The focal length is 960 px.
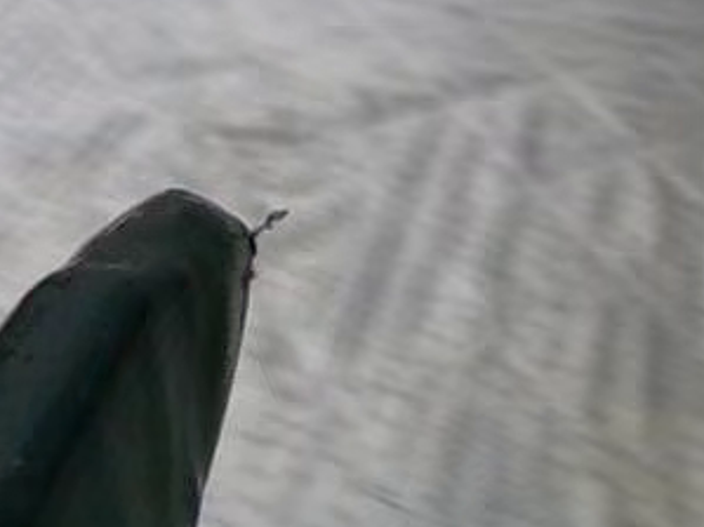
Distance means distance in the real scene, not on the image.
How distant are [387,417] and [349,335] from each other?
5.6cm

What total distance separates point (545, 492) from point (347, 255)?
0.587 feet

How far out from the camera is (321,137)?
62.7 centimetres

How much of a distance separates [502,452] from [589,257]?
0.154 metres

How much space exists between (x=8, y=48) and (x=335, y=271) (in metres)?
0.299

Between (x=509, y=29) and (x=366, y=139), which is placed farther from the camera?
(x=509, y=29)

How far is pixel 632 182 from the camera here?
616 mm

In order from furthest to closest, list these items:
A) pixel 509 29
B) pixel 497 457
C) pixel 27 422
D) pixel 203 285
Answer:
1. pixel 509 29
2. pixel 497 457
3. pixel 203 285
4. pixel 27 422

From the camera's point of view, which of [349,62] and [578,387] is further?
[349,62]

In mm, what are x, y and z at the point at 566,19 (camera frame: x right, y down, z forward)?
(175, -198, 759)

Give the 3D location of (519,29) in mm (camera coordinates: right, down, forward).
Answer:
(132, -185, 741)

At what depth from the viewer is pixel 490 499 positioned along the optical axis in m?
0.445

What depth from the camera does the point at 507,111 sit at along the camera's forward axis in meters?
0.662

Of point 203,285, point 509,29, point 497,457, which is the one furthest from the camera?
point 509,29

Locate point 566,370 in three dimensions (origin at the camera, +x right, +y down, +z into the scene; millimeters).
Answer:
(114, 57, 501)

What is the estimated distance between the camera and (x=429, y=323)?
51.9 cm

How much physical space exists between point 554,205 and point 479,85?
5.18 inches

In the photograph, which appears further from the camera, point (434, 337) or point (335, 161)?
point (335, 161)

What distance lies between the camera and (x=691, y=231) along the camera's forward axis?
23.02 inches

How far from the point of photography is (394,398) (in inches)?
19.00

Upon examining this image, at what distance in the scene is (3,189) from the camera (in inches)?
22.67

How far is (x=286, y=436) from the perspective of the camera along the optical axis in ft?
1.525

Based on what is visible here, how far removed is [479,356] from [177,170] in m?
0.220
